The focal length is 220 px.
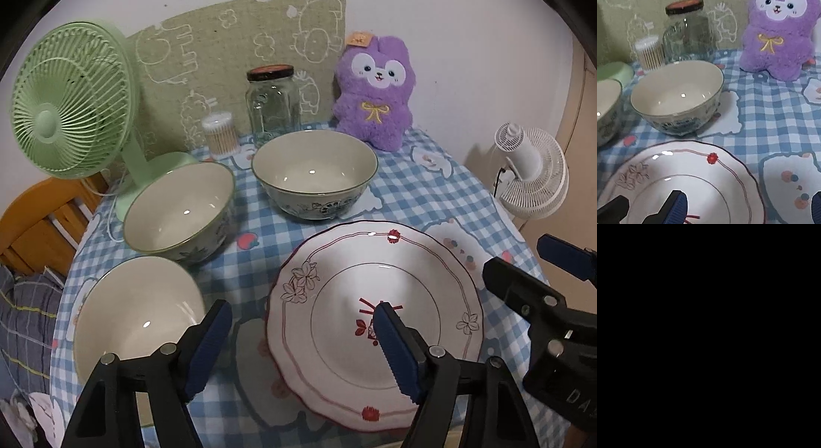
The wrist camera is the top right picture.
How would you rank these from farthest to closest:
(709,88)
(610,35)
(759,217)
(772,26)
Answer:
(610,35) → (772,26) → (709,88) → (759,217)

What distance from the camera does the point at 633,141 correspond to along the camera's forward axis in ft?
1.027

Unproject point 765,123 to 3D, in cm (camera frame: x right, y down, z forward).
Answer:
(8.0, 1.6, 29.7)

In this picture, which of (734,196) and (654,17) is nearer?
(734,196)

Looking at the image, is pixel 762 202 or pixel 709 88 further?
pixel 709 88

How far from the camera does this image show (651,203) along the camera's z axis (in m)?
0.222

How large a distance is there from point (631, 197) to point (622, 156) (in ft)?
0.280

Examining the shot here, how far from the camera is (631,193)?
8.85 inches

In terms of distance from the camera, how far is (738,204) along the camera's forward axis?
0.630ft

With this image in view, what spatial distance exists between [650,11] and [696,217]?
0.435m

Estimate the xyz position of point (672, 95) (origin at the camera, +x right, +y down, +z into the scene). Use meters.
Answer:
(-0.055, -0.025, 0.322)

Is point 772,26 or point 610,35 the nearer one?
point 772,26

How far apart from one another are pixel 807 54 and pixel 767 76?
0.085 metres

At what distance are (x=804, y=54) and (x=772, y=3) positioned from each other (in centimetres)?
10.6

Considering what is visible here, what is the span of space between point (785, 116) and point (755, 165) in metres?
0.096

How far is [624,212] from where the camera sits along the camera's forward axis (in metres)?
0.146

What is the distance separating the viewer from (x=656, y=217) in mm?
88

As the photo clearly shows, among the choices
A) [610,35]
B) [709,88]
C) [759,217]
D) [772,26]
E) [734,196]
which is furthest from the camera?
[610,35]

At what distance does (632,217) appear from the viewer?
20.9 cm

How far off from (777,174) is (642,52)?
0.357 m

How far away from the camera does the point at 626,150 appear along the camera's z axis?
30.1cm

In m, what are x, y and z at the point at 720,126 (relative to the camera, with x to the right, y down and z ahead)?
(0.016, 0.020, 0.303)

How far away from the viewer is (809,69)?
1.293ft
